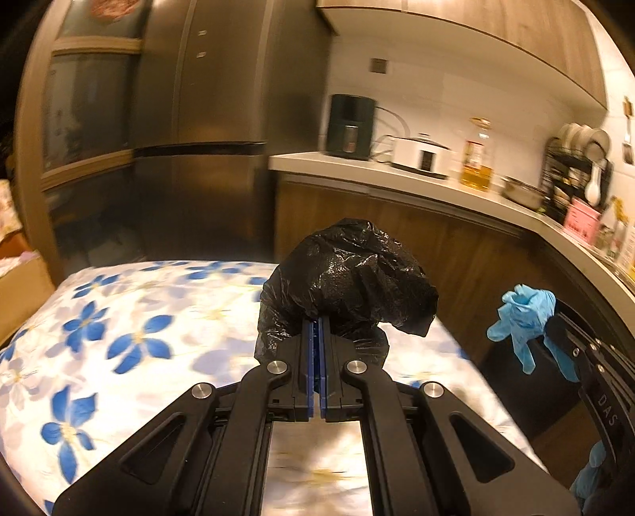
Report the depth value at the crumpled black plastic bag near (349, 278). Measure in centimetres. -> 11.2
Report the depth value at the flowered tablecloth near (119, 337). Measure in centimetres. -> 23.0
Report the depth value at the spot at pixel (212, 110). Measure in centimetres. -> 65.1
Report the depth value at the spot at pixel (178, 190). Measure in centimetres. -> 83.0
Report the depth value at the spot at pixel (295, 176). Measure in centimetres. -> 81.8
